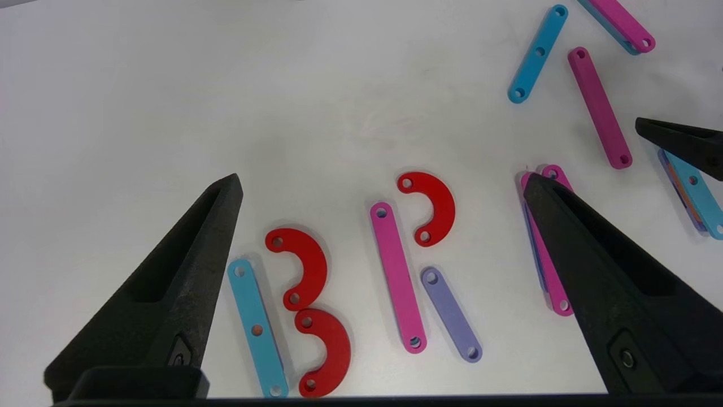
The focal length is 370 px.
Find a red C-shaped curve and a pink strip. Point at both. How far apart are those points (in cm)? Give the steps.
Red C-shaped curve: pixel (287, 239), depth ≈ 31.5 cm
Pink strip: pixel (410, 325), depth ≈ 31.0 cm
Difference across the image ≈ 12.9 cm
Depth difference = 31.5 - 31.0 = 0.5 cm
Total distance = sqrt(difference across the image^2 + depth difference^2) = sqrt(12.9^2 + 0.5^2) = 12.9 cm
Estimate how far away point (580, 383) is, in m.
0.317
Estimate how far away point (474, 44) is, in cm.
36.5
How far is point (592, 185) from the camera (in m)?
0.346
